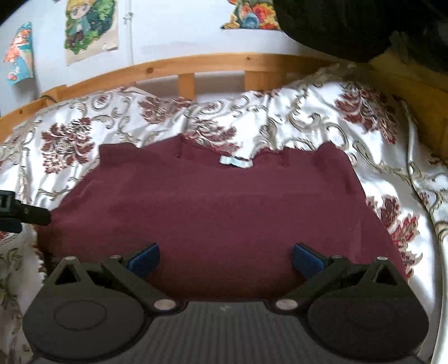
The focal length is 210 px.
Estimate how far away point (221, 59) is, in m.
0.49
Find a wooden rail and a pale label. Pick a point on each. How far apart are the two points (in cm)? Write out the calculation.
Wooden rail: pixel (185, 66), depth ≈ 49.9 cm
Pale label: pixel (235, 161), depth ≈ 33.0 cm
Offset across the image ≈ 33.8 cm
Depth offset = 49.9 - 33.0 = 16.9 cm
Total distance = √(offset across the image² + depth offset²) = √(33.8² + 16.9²) = 37.8 cm
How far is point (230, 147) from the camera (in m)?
0.35
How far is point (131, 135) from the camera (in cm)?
45.2
